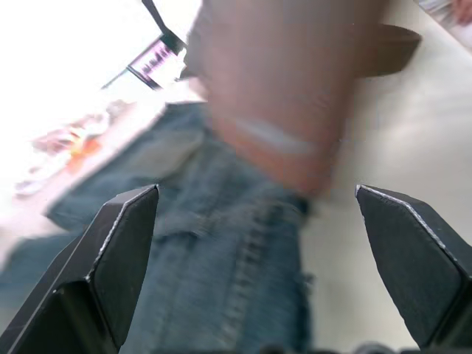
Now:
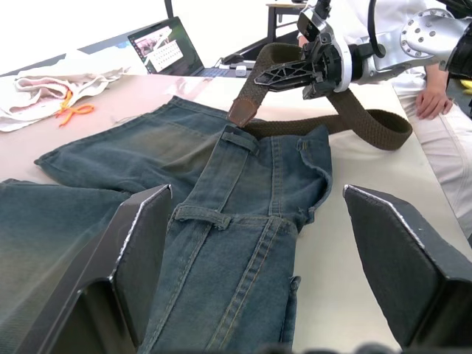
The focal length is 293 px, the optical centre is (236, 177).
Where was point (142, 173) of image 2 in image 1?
hidden
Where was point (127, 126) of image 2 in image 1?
[125, 149]
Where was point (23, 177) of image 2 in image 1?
[37, 235]
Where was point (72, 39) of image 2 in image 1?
[79, 88]
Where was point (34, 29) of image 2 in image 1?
[43, 93]
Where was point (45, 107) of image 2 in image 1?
[58, 159]
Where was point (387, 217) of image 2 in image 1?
on the gripper
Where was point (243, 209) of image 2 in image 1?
[232, 204]
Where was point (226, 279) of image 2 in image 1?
[212, 300]
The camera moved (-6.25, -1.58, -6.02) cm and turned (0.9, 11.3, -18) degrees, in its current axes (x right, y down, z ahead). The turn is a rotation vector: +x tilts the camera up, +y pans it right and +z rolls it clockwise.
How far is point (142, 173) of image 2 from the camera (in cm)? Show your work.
Match in image 1: hidden, so can't triangulate
Depth ≈ 34.9 cm
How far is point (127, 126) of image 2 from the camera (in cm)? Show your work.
Match in image 1: (125, 149)
Lens distortion: small
With the camera's turn undone = (125, 149) rotated by (-0.9, -11.3, 18) degrees = (69, 105)
Disparity in x = 69 − 127 = -58 px
Pixels from centre = 69 − 236 = -167 px
Depth = (focal length × move right − pixels from centre × move ahead) / disparity = (293 × (-6.25) − (-167) × (-6.02)) / (-58) = (-1831.25 − 1005.34) / (-58) = -2836.59 / (-58) = 48.9 cm
